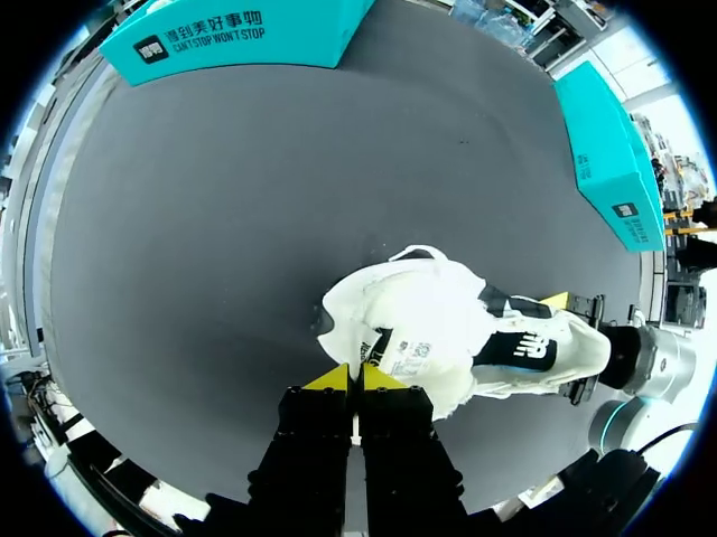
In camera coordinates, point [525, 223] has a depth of 0.23 meters.
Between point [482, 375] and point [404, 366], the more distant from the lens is point [482, 375].
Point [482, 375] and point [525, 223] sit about 0.19 meters from each other.
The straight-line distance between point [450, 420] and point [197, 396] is 0.29 meters.
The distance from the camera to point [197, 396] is 0.19 meters.
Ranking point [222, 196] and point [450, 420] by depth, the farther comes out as point [450, 420].
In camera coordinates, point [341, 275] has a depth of 0.20 meters.
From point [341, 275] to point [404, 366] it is 0.11 meters.
